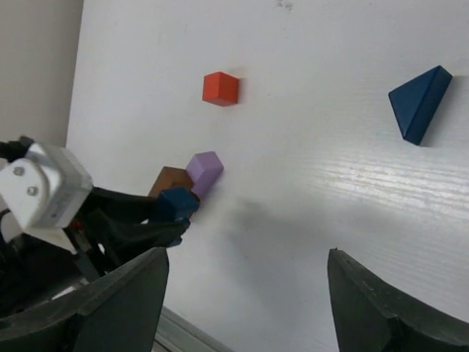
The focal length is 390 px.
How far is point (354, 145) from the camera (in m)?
0.346
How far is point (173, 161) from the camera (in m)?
0.534
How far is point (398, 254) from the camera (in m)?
0.314
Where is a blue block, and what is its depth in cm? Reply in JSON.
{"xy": [416, 99], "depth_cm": 28.1}
